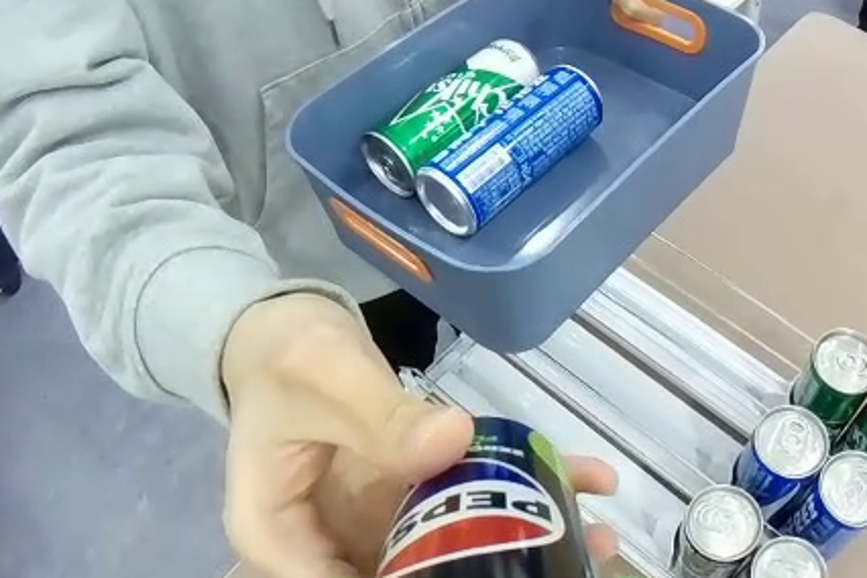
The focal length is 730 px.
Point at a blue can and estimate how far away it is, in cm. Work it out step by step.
Pixel: (509, 147)
Endpoints: (489, 119), (537, 179)
Apparent size = sqrt((537 - 489)^2 + (179 - 119)^2) = 77 px
Actual size: about 4.9 cm
Distance = focal length * actual size / apparent size = 730 * 4.9 / 77 = 46.5 cm
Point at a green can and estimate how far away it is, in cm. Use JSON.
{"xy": [442, 110], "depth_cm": 45.0}
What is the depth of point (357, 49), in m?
0.496
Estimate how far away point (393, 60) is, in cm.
44.8
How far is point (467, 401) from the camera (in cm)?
64.6
